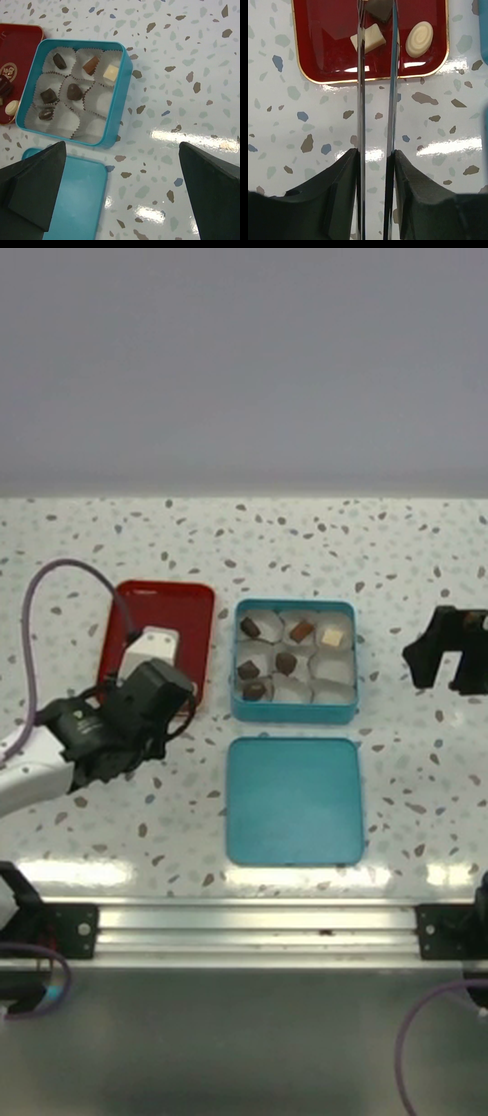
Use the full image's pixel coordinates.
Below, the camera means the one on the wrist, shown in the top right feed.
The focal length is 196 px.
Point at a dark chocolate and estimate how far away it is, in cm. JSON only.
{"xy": [380, 9], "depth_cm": 20.3}
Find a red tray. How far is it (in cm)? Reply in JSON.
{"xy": [323, 60], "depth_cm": 23.5}
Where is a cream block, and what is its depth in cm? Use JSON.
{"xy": [369, 39], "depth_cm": 21.0}
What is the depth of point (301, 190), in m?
0.074
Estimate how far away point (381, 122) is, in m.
0.237
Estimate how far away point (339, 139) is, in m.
0.245
